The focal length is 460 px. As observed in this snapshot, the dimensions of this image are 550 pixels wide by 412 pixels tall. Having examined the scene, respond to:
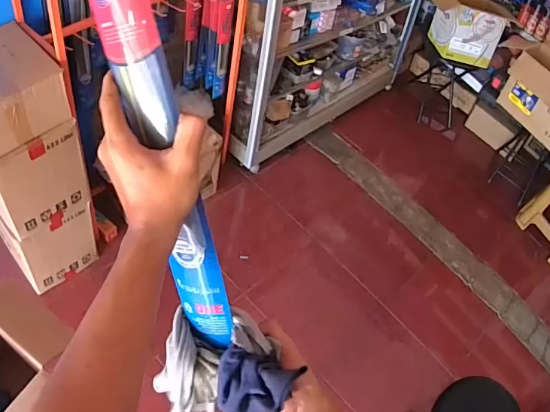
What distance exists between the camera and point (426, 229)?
7.262 ft

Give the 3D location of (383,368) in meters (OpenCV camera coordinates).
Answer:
(0.430, 0.602, 1.644)

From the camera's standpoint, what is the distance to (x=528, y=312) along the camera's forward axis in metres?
1.995

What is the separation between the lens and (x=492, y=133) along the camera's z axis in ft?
9.079

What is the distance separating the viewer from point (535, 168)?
259.6cm

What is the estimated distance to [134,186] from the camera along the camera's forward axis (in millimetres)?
410

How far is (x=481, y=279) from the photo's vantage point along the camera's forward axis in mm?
2072

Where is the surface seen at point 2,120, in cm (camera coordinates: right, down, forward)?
(-66.9, -22.3, 99.7)

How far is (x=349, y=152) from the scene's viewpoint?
8.074 feet

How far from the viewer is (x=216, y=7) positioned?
1540 millimetres

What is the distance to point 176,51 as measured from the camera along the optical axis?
5.691 feet

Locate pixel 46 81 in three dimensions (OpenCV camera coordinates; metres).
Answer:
(-0.567, -0.325, 1.040)

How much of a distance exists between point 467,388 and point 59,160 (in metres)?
1.336
